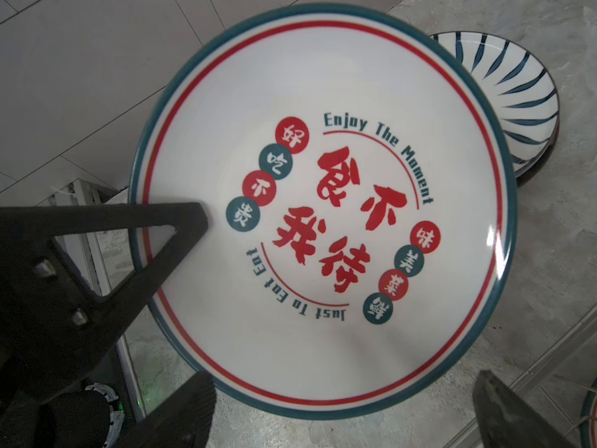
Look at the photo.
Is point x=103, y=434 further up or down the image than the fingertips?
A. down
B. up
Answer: A
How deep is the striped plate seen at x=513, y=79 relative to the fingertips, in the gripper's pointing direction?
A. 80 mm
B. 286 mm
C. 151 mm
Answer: B
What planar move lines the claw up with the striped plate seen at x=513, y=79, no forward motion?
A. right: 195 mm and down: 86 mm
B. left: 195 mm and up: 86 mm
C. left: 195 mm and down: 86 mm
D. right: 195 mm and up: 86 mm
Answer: D
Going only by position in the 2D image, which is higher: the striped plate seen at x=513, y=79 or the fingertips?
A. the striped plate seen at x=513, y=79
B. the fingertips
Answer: A
